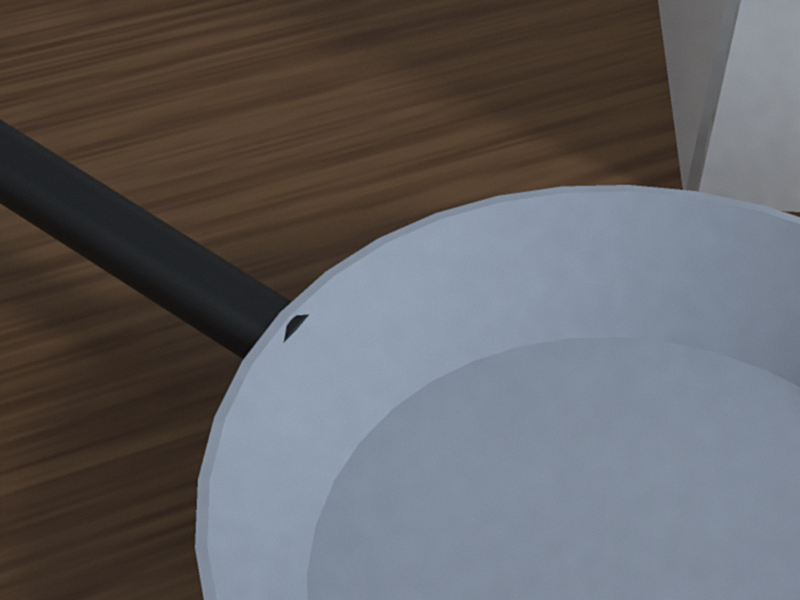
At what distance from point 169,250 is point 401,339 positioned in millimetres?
75

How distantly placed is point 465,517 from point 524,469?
25mm

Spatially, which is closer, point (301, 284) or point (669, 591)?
point (669, 591)

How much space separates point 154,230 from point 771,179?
0.217m

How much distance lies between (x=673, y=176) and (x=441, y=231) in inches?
4.82

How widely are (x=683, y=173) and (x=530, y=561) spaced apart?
0.585ft

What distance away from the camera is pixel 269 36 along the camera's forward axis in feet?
1.928

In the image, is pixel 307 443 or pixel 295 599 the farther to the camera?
pixel 307 443

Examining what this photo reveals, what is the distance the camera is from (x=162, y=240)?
43.0 cm

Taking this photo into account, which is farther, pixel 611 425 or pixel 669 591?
pixel 611 425

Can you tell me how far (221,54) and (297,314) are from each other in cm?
19.0

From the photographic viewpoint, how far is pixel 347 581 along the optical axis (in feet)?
1.336

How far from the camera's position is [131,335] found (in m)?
0.475

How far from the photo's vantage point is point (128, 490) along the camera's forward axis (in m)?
0.432

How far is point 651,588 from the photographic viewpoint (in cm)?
40.8

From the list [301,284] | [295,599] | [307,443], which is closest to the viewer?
[295,599]

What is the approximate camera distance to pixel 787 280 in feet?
1.497

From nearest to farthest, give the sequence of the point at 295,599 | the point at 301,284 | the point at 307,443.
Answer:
the point at 295,599 → the point at 307,443 → the point at 301,284

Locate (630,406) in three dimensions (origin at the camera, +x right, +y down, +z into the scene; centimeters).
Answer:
(7.1, 3.3, 45.3)

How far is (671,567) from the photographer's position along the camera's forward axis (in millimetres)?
413

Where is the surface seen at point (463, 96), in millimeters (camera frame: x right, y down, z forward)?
(24, -78, 564)

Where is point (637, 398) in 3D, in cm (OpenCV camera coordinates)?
(7.3, 3.0, 45.5)

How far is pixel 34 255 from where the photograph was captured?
49.9 cm
